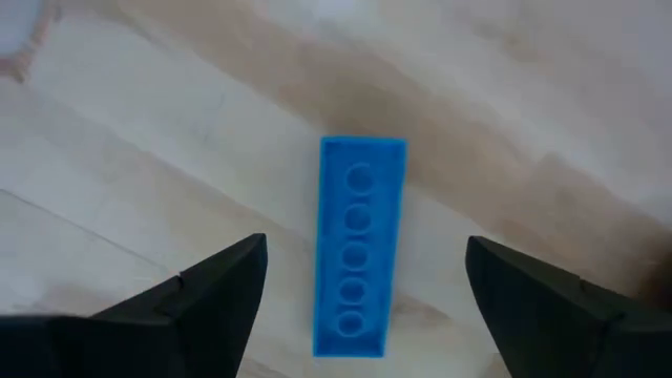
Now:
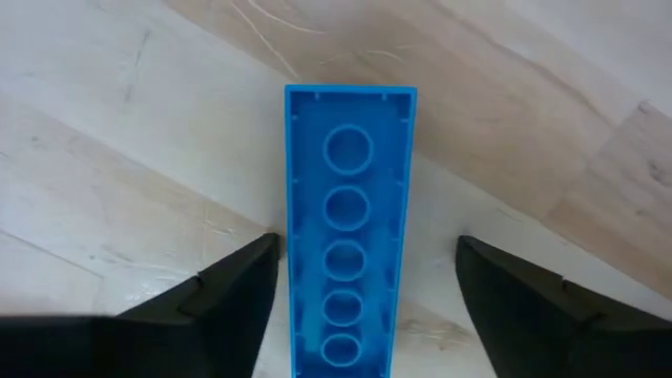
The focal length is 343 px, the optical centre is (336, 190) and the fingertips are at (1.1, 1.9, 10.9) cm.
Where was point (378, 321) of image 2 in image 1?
[377, 303]
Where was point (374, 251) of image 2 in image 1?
[375, 251]
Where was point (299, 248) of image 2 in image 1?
[324, 247]
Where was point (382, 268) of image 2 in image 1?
[381, 263]
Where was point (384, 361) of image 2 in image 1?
[382, 333]
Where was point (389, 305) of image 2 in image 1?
[385, 290]
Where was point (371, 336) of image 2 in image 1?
[372, 314]
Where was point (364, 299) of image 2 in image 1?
[368, 285]
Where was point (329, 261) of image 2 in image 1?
[344, 256]
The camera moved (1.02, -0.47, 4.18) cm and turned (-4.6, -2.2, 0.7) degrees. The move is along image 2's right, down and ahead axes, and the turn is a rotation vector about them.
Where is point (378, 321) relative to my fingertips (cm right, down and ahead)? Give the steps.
Same point in image 1: (377, 303)
Lens distortion: small
Without the rotation = (377, 303) rotated by (4.6, 2.2, -0.7) degrees = (391, 273)
Shift in y = 273 - 321 = -48 px
Pixels from centre = 273 - 190 = 83 px
Depth = (focal length * move down - pixels from centre * move ahead) / shift = (343 * (-0.47) - 83 * 4.18) / (-48) = (-161.21 - 346.94) / (-48) = -508.15 / (-48) = 10.6 cm
Right of the camera = (x - centre x) * depth / focal length = (378 - 336) * 10.6 / 343 = 1.3 cm
Down from the camera = (y - centre y) * depth / focal length = (321 - 190) * 10.6 / 343 = 4.0 cm
From the fingertips = (right, down, depth) - fingertips = (1.3, 4.0, 10.6) - (1.1, 1.9, 10.9) = (0.2, 2.1, -0.3) cm
Would closing now pinch that exact spot? no
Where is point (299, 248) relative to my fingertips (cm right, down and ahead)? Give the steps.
Same point in image 1: (324, 247)
Lens distortion: small
Without the rotation = (324, 247) rotated by (4.6, 2.2, -0.7) degrees = (338, 219)
Shift in x = 338 - 299 = 39 px
Pixels from centre = 338 - 336 = 2 px
Depth = (focal length * move right - pixels from centre * move ahead) / shift = (343 * 1.02 - 2 * 4.18) / 39 = (349.86 - 8.36) / 39 = 341.5 / 39 = 8.8 cm
Right of the camera = (x - centre x) * depth / focal length = (299 - 336) * 8.8 / 343 = -0.9 cm
Down from the camera = (y - centre y) * depth / focal length = (248 - 190) * 8.8 / 343 = 1.5 cm
From the fingertips = (right, down, depth) - fingertips = (-0.9, 1.5, 8.8) - (1.1, 1.9, 10.9) = (-2.0, -0.4, -2.1) cm
Would closing now pinch that exact spot? maybe
